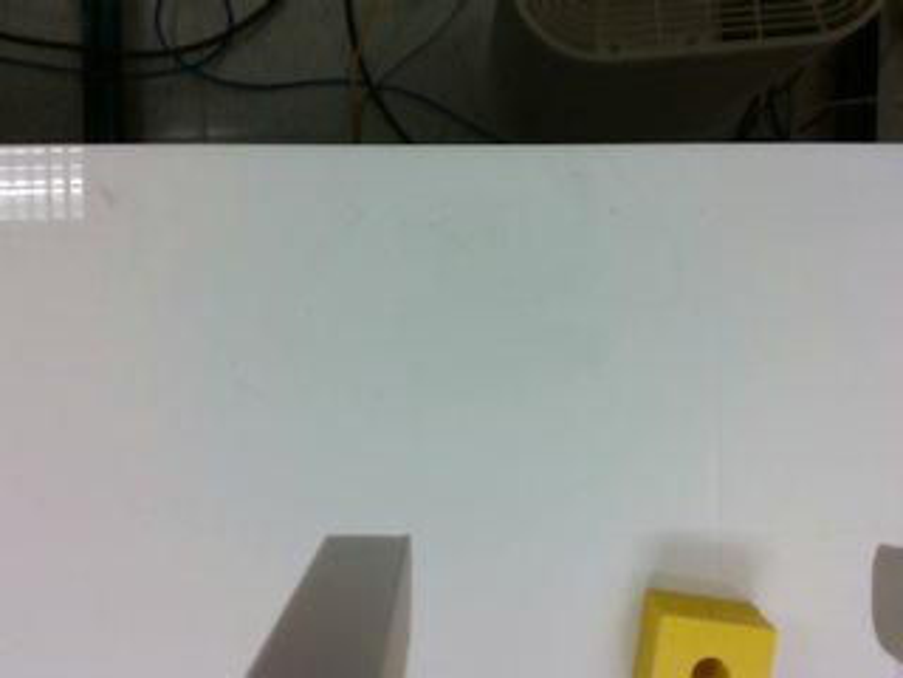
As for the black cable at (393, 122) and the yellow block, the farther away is the black cable.
